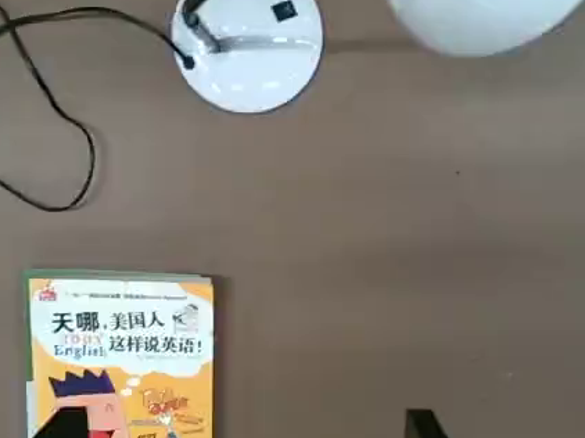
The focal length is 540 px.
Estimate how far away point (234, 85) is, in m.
0.507
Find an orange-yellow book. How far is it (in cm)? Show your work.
Location: (119, 341)
Edges: (27, 388), (212, 388)
Span in pixels = 212 - 27 = 185 px
Actual span ≈ 18.5 cm
Distance from the camera = focal length × actual span / span in pixels = 540 × 18.5 / 185 = 54.0 cm
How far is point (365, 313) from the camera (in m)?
0.554
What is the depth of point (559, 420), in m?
0.581
